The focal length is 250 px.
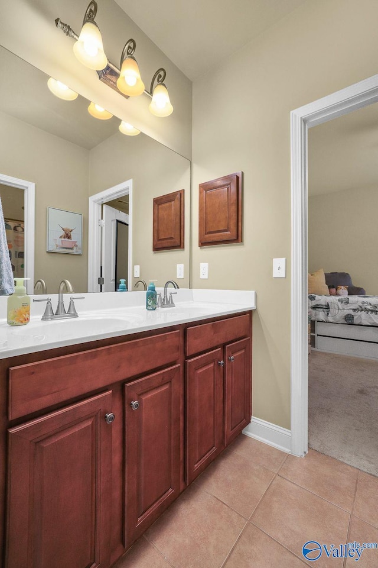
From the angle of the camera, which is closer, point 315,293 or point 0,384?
point 0,384

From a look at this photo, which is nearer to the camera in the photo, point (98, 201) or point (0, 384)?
point (0, 384)

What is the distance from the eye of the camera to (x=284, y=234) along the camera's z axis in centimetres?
157

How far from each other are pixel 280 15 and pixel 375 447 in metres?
2.70

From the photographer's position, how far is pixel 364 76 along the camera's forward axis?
1309 millimetres

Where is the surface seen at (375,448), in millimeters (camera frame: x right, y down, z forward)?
(1139, 999, 1553)

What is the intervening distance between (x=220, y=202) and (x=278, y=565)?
185 cm

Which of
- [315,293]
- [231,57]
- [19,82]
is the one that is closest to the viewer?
[19,82]

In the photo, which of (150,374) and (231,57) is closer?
(150,374)

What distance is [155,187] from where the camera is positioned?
184 centimetres

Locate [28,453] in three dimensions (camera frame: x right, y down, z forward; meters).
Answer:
(-0.40, 0.42, 0.64)

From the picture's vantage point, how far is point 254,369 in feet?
5.54

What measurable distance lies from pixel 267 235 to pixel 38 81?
1.44m

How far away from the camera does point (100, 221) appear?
58.6 inches

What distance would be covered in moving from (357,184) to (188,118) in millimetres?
4394

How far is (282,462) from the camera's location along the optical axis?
1443 mm

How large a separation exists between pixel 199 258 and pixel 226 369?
0.91 metres

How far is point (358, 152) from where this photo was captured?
365 centimetres

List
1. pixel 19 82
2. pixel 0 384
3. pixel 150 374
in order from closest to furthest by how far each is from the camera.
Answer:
1. pixel 0 384
2. pixel 150 374
3. pixel 19 82

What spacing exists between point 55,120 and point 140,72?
775 mm

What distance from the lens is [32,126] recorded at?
120 cm

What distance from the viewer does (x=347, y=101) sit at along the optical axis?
1357mm

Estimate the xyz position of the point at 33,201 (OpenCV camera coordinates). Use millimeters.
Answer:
(-728, -387, 1196)
